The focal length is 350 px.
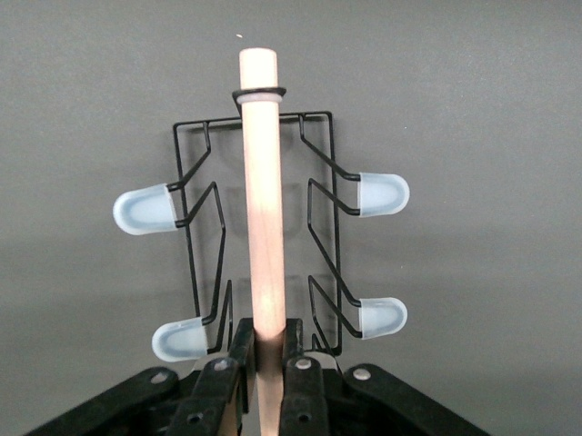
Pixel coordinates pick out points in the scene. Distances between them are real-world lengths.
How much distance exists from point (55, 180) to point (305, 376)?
295 millimetres

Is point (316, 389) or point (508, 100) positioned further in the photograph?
point (508, 100)

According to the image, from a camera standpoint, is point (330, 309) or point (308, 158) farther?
point (330, 309)

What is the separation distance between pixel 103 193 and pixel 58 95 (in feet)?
0.285

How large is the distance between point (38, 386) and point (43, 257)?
12.7 centimetres

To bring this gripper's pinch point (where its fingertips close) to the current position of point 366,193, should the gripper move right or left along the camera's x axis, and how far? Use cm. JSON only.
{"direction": "right", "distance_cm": 4.0}

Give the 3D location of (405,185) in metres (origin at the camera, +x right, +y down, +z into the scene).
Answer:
(0.047, -0.015, 0.147)

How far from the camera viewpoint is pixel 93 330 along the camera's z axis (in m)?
0.326

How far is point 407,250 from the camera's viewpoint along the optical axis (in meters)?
0.341

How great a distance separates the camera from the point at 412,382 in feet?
1.201

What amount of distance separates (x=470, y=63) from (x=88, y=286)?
40.2cm

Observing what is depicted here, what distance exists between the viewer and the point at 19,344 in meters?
0.322

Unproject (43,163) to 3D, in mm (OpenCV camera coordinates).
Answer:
(-214, -50, 298)

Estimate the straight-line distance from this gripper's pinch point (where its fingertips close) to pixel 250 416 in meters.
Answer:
0.235

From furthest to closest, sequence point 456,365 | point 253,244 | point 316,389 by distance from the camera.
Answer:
1. point 456,365
2. point 253,244
3. point 316,389

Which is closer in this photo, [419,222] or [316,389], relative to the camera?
[316,389]

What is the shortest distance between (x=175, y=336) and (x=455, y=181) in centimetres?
28.7

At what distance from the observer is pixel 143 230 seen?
0.146 meters

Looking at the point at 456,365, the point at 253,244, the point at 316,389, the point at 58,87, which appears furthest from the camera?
the point at 456,365

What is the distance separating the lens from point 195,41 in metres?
0.293

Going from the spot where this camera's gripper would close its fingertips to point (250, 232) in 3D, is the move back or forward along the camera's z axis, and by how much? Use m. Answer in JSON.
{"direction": "back", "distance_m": 0.024}

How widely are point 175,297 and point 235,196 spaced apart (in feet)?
0.363

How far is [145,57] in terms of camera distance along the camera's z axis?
0.291 meters

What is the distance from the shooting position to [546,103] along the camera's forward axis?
32.8 cm

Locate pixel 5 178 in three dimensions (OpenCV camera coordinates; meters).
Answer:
(-0.245, -0.037, 0.298)

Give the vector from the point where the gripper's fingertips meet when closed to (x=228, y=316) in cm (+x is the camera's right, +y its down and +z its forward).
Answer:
(-5.1, 2.7, 16.7)

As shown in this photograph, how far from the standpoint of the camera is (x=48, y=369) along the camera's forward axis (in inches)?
12.92
